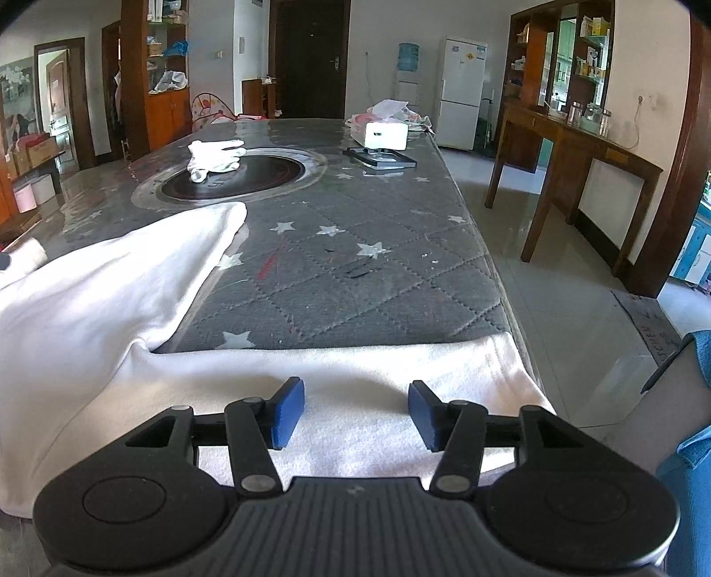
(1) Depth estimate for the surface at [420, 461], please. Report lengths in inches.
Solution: about 5.0 inches
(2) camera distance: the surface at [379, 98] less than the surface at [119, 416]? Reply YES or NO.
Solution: NO
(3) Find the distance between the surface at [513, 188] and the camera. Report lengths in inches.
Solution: about 103.6 inches
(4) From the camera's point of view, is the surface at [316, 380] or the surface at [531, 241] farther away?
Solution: the surface at [531, 241]
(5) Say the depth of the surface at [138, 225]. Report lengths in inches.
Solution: about 12.6 inches
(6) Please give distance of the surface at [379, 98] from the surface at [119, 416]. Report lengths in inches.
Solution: about 177.0 inches
